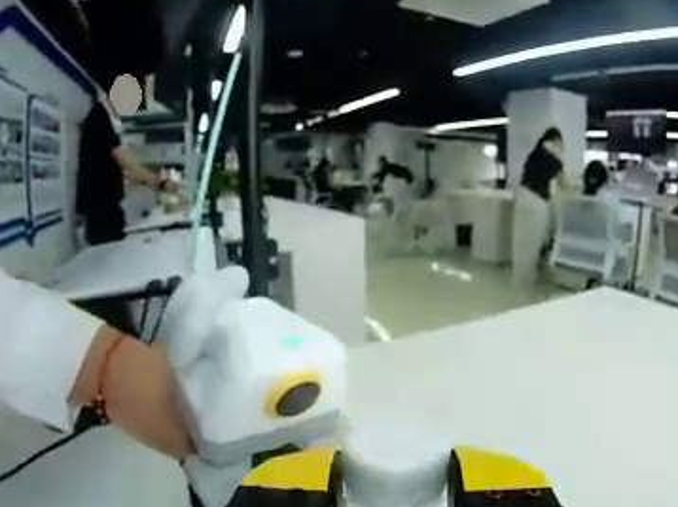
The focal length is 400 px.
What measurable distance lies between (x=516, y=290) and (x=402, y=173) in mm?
2422

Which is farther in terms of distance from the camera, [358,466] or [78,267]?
[78,267]

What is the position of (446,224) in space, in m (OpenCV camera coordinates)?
(1.289, -0.362, 4.731)

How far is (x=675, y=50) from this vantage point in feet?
9.828

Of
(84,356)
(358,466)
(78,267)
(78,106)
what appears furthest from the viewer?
(78,106)

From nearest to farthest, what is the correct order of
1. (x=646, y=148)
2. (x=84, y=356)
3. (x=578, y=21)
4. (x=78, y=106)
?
(x=84, y=356) < (x=646, y=148) < (x=578, y=21) < (x=78, y=106)

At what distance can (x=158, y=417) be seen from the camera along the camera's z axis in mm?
200

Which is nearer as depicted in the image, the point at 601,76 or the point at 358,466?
the point at 358,466

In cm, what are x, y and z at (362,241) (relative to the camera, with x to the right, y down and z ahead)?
(12.0, -6.3, 203.2)

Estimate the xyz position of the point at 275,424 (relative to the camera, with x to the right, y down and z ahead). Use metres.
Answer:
(-0.029, 0.074, 0.163)

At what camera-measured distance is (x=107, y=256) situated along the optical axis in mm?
567

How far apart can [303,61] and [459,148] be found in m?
2.424

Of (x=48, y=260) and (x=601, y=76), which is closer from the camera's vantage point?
(x=48, y=260)

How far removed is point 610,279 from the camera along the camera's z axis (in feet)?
7.382

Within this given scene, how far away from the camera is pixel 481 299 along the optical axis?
3005 mm

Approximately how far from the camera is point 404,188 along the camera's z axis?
16.837 feet

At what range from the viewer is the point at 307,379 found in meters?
0.156

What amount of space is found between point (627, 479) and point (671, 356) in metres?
0.321

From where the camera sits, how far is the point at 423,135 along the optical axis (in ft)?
17.058

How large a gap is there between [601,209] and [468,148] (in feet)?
10.366

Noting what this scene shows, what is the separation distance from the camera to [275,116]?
16.933 ft

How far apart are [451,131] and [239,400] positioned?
18.468ft

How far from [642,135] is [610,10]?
134.3cm
